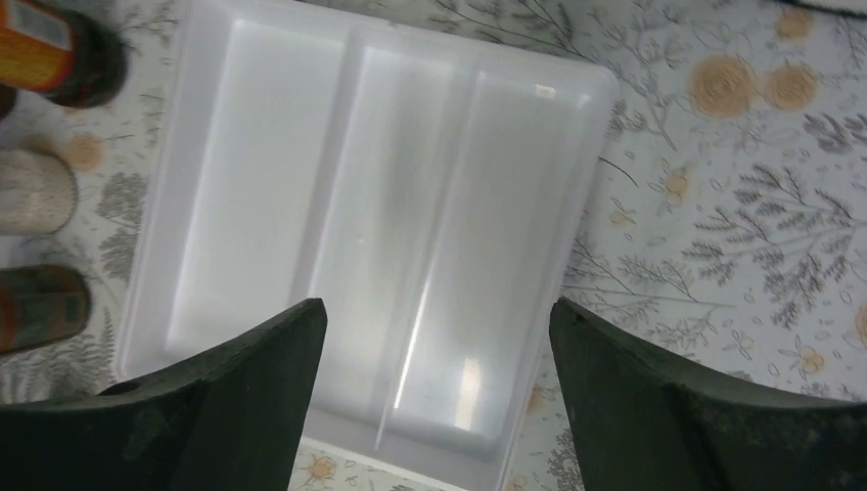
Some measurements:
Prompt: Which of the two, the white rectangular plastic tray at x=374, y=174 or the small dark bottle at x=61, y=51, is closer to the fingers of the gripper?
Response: The white rectangular plastic tray.

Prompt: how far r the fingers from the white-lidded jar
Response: 33.3 centimeters.

